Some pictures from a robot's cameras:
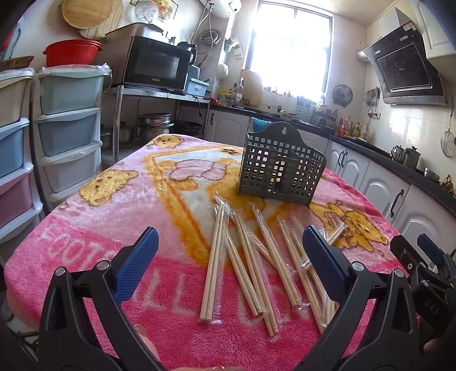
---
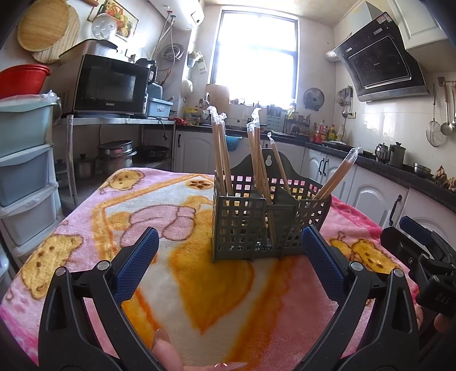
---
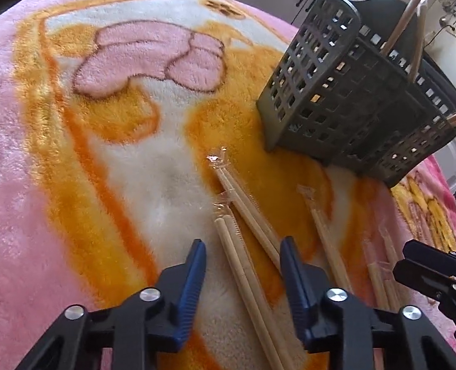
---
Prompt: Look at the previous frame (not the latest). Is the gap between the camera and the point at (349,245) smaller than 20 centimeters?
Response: no

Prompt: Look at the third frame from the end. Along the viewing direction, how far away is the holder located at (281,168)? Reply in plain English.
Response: The z-distance from the camera to the holder located at (281,168) is 35.0 centimeters.

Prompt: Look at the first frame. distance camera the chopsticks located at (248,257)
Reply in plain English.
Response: Seen from the camera, the chopsticks located at (248,257) lie at a depth of 20.5 centimeters.

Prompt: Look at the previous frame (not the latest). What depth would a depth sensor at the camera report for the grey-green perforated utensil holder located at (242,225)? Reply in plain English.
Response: The distance between the lens and the grey-green perforated utensil holder located at (242,225) is 23.0 centimeters.

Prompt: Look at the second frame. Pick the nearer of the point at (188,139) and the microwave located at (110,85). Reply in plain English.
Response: Of the point at (188,139) and the microwave located at (110,85), the camera is closer to the microwave located at (110,85).

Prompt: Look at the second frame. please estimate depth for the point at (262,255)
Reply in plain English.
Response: As far as I can tell, the point at (262,255) is 25.4 centimeters from the camera.

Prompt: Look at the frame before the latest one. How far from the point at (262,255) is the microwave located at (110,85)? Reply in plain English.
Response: The microwave located at (110,85) and the point at (262,255) sit about 85.3 centimeters from each other.

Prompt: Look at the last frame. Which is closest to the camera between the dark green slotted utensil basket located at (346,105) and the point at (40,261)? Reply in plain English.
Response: Of the dark green slotted utensil basket located at (346,105) and the point at (40,261), the shallower in depth is the point at (40,261).

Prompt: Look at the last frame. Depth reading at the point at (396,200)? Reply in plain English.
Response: The point at (396,200) is at a depth of 24.4 centimeters.

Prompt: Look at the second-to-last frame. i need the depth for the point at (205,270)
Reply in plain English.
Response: Seen from the camera, the point at (205,270) lies at a depth of 22.0 centimeters.

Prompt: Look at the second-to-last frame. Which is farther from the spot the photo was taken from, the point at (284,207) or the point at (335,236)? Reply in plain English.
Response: Between the point at (284,207) and the point at (335,236), the object deeper in the scene is the point at (335,236).

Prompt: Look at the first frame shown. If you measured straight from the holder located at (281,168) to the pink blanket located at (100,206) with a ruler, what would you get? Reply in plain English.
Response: The actual distance between the holder located at (281,168) and the pink blanket located at (100,206) is close to 34.7 centimeters.

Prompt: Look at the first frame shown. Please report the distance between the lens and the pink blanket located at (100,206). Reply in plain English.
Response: Measured from the camera, the pink blanket located at (100,206) is 23.3 centimeters away.

